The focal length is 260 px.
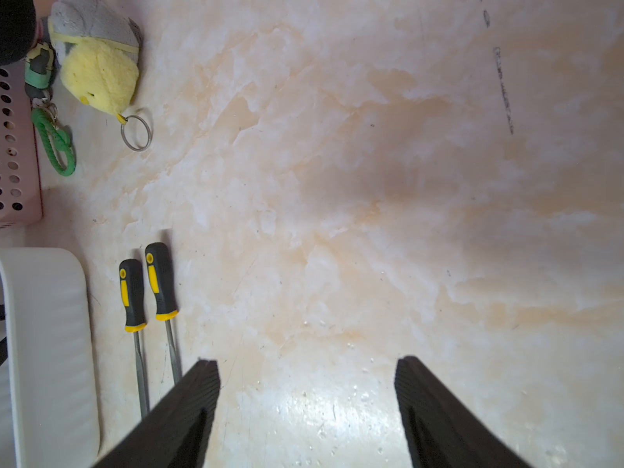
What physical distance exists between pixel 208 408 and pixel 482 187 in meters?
0.157

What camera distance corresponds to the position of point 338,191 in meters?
0.170

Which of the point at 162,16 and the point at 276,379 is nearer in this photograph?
the point at 276,379

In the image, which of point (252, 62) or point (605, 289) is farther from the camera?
point (252, 62)

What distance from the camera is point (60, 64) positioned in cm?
19.8

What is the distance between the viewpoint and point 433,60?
0.487 feet

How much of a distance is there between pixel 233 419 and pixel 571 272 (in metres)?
0.234

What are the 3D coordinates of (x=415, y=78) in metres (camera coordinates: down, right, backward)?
(-0.084, 0.060, -0.152)

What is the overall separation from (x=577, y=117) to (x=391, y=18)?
107 millimetres

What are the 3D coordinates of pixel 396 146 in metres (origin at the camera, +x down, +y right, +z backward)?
(-0.048, 0.050, -0.157)

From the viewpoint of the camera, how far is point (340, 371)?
0.565ft

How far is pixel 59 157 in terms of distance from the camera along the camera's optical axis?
29.2cm

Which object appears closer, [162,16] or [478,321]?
[478,321]

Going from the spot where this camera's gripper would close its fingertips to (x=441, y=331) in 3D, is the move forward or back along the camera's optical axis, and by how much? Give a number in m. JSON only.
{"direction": "forward", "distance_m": 0.054}

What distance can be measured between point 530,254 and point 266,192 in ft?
0.517

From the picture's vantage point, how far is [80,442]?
0.247 meters

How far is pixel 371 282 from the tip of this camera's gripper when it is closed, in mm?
82

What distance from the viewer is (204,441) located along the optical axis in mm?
86

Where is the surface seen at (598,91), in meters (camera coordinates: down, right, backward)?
(-0.061, 0.131, -0.124)

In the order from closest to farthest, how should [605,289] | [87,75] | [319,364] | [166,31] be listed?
[605,289] → [319,364] → [87,75] → [166,31]

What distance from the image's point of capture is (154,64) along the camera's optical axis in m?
0.232

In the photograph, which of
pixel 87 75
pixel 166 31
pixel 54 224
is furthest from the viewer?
pixel 54 224

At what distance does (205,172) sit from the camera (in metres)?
0.212

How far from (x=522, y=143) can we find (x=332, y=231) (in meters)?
0.108

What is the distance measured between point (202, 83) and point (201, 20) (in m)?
0.048

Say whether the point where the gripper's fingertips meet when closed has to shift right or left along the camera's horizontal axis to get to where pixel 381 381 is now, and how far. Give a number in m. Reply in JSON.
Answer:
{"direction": "right", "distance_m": 0.045}

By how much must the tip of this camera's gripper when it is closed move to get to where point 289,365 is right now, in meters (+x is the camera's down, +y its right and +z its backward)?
(0.037, -0.013, -0.091)
